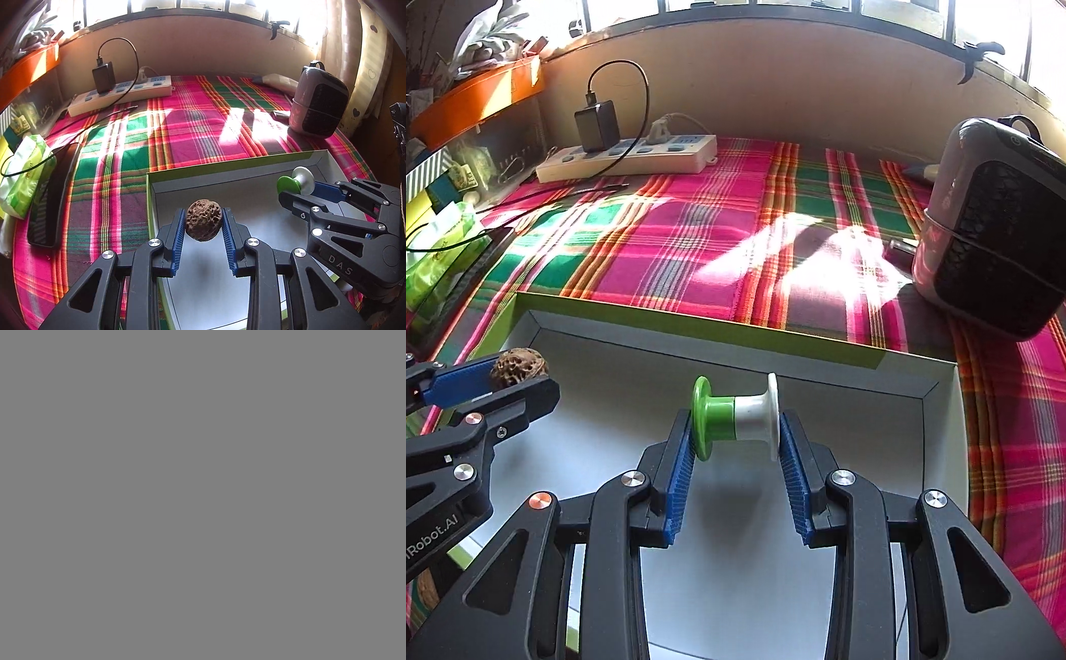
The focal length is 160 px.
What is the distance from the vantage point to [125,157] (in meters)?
0.185

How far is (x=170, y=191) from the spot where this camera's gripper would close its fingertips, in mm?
47

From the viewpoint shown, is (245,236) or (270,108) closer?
(245,236)

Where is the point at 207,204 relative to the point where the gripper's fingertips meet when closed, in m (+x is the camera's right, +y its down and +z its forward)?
(0.003, -0.012, -0.018)

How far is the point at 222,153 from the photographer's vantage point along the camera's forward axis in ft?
0.657

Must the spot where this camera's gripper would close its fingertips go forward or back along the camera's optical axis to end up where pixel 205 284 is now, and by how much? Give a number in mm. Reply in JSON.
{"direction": "back", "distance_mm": 23}

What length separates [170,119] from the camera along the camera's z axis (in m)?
0.239

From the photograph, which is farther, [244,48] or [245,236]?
[244,48]

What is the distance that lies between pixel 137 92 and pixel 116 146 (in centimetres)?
14.6

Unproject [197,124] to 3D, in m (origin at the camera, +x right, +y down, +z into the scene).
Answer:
(-0.009, -0.075, 0.237)

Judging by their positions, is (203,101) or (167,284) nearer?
(167,284)

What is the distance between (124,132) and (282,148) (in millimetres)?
247

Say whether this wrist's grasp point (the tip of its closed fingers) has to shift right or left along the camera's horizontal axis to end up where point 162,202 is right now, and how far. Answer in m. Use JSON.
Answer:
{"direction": "left", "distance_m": 0.040}

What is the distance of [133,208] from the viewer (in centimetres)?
14.6

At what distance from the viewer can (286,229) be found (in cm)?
14.0

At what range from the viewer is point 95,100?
25.0 cm

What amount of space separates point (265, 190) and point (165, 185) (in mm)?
109

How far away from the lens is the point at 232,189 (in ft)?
0.547

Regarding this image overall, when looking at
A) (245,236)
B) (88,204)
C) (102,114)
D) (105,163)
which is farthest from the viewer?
(102,114)

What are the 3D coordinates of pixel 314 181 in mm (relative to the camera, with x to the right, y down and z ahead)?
(115, 10, 133)

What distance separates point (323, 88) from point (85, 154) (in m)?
0.382

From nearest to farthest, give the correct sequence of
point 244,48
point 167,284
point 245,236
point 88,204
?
point 245,236
point 167,284
point 88,204
point 244,48

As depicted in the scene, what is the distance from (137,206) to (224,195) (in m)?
0.092

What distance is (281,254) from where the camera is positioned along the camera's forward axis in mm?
67

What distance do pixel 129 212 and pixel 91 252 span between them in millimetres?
62

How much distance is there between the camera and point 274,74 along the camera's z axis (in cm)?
37.3

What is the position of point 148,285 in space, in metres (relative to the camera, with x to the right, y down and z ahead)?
(-0.021, 0.044, 0.047)
